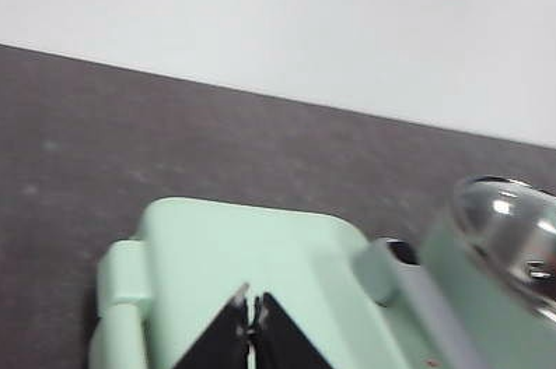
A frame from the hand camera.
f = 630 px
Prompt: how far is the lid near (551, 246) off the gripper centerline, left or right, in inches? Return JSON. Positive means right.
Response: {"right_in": 7.2}

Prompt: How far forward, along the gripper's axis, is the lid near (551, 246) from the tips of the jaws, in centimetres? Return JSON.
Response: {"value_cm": 24.6}

